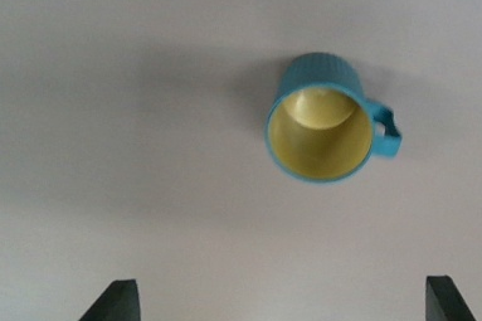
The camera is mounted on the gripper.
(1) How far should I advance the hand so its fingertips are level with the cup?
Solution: 11.6 in
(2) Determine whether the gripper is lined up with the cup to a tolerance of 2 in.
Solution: yes
